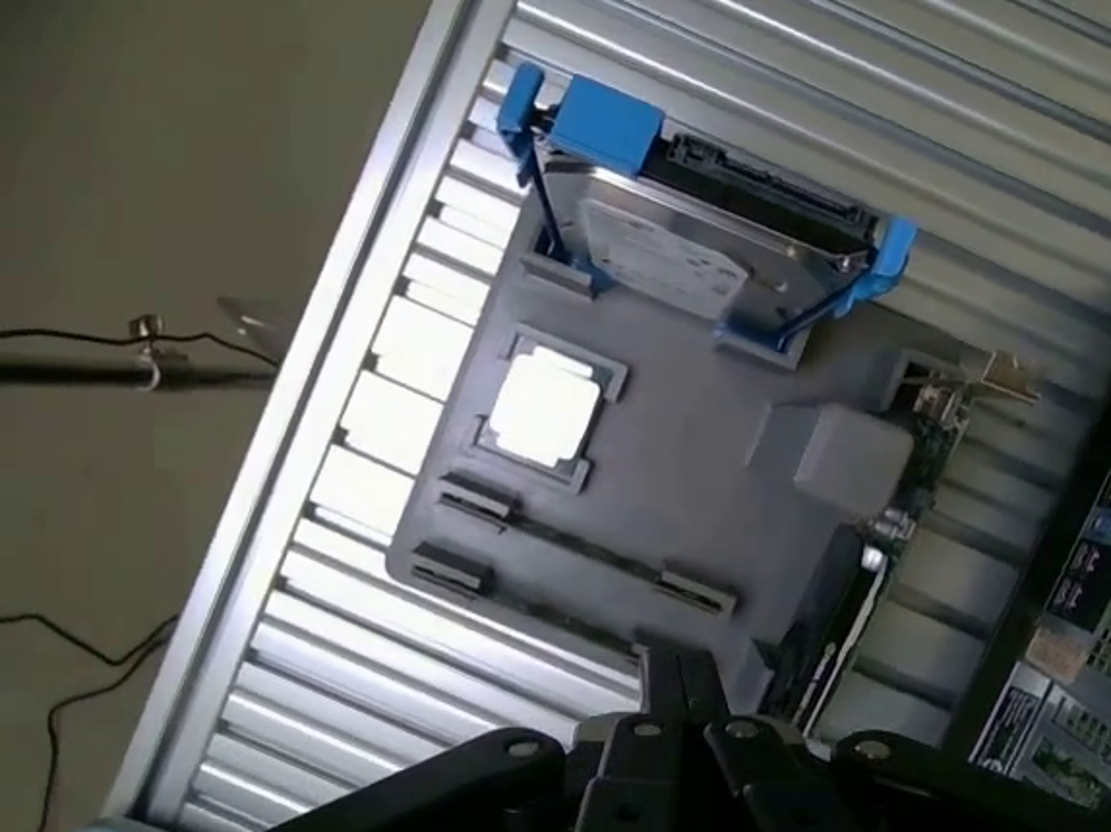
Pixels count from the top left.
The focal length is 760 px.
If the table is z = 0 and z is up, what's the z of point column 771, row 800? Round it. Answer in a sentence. Relative to the table, the height of point column 771, row 800 is 28 centimeters.
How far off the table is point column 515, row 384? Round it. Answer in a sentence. Measured up from the table, point column 515, row 384 is at 2 centimeters.
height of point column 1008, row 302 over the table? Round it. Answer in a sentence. Relative to the table, the height of point column 1008, row 302 is 0 centimeters.
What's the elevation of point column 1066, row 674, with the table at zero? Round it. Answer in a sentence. Point column 1066, row 674 is 5 centimeters above the table.
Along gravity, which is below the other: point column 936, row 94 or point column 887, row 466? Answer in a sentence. Of point column 936, row 94 and point column 887, row 466, point column 936, row 94 is lower.
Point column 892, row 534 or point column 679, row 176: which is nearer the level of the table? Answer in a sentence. The one that's lower is point column 892, row 534.
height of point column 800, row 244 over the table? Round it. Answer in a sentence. Point column 800, row 244 is 16 centimeters above the table.
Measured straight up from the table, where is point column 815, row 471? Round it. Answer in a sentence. Point column 815, row 471 is 15 centimeters above the table.
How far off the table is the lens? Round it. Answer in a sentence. The lens's height over the table is 37 centimeters.
